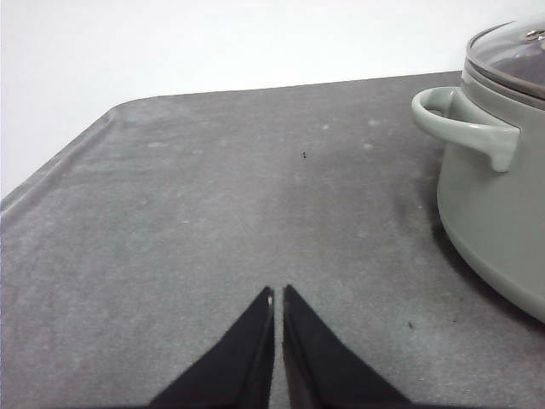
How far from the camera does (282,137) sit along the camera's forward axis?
0.53 meters

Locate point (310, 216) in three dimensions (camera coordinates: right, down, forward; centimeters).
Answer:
(2.5, 1.2, 36.4)

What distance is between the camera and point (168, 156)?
511 mm

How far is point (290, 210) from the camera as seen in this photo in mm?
376

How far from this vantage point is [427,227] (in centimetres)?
33.3

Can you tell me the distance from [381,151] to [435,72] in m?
0.33

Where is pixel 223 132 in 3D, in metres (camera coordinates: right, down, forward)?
(-0.087, -0.104, 0.562)

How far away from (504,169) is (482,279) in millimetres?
105

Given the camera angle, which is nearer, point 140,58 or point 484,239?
point 484,239

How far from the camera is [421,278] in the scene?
285 mm

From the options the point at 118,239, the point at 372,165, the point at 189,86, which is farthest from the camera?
the point at 189,86

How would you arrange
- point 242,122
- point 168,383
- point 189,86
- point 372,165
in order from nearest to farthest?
point 168,383 < point 372,165 < point 242,122 < point 189,86

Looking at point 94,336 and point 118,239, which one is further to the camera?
point 118,239

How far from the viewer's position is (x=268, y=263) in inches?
12.38

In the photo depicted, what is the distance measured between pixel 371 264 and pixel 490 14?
22.45 inches

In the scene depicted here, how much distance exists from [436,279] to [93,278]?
270 mm

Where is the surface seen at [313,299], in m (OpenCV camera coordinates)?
(0.022, 0.069, 0.278)

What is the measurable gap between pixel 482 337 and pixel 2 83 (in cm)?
87.4

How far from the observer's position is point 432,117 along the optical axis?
213 mm

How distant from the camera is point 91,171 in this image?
0.49 metres

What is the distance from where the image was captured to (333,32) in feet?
2.19

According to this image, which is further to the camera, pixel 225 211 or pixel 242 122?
pixel 242 122

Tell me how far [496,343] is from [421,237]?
4.17 inches
